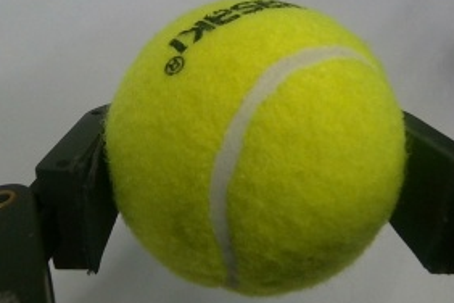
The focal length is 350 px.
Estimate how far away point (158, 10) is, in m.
0.208
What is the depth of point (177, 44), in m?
0.067
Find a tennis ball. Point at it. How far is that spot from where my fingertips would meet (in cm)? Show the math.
Where the fingertips would meet: pixel (239, 127), depth ≈ 11.2 cm
Tennis ball: pixel (256, 124), depth ≈ 5.9 cm
Ahead = object depth − fingertip depth = 5.9 − 11.2 = -5.3 cm
Right of the fingertips ≈ -0.2 cm
Down from the fingertips ≈ -0.1 cm
Distance = √(ahead² + right² + down²) = √((-5.3)² + (-0.2)² + (-0.1)²) = 5.3 cm
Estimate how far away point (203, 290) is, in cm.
15.2
